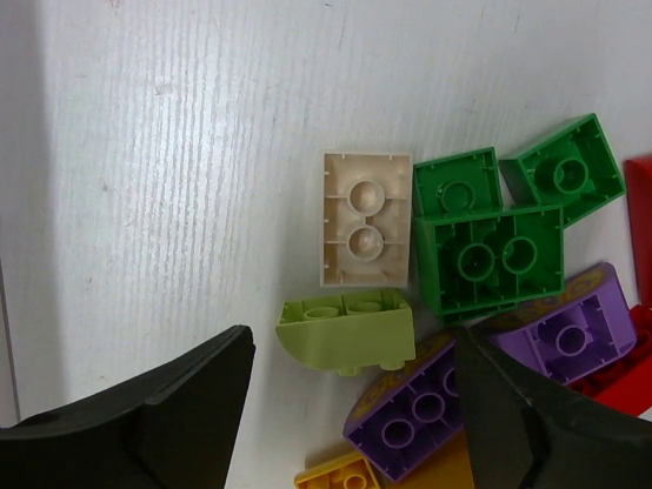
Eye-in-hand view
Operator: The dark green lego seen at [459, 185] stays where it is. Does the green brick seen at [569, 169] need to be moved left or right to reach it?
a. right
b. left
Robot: b. left
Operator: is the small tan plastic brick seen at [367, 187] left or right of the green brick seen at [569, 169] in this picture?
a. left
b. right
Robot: a. left
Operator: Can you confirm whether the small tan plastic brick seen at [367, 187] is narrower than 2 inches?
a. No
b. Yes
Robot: b. Yes
